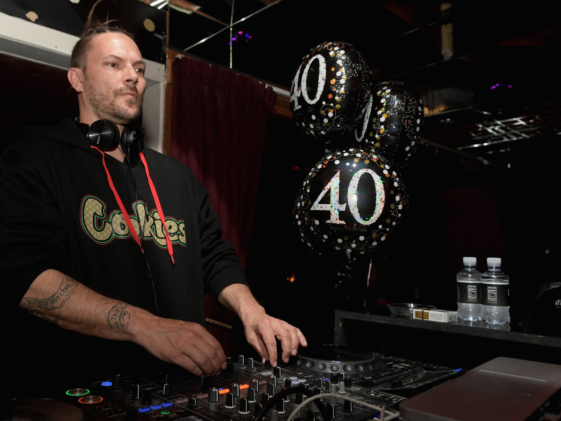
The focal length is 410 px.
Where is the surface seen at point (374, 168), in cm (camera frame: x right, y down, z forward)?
(42, -19, 186)

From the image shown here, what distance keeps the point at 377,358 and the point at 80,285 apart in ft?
2.58

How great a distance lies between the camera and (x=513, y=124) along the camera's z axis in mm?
4988

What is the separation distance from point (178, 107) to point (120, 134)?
134 centimetres

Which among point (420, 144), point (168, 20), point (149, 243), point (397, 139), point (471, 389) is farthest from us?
point (420, 144)

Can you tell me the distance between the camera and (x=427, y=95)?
409cm

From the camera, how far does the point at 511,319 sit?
1.50 metres

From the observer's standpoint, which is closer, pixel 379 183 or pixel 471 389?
pixel 471 389

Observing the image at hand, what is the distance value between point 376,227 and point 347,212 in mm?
159

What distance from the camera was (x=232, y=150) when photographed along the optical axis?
3.04 metres

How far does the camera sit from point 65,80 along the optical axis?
2790 millimetres

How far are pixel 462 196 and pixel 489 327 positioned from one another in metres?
6.65

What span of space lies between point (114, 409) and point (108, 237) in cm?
74

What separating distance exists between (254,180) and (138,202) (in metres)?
1.85

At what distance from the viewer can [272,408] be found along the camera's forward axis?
65 cm

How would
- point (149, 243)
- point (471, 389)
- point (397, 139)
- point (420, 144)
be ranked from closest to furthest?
point (471, 389), point (149, 243), point (397, 139), point (420, 144)

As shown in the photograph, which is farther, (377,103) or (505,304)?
(377,103)

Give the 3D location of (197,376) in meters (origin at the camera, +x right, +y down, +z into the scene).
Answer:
(-0.17, 0.34, 0.84)

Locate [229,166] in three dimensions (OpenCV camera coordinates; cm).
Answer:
(-38, -32, 304)

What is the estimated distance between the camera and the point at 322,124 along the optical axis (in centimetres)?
197

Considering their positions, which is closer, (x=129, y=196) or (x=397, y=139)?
(x=129, y=196)

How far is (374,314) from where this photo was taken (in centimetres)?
154

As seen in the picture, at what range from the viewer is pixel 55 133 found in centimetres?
134
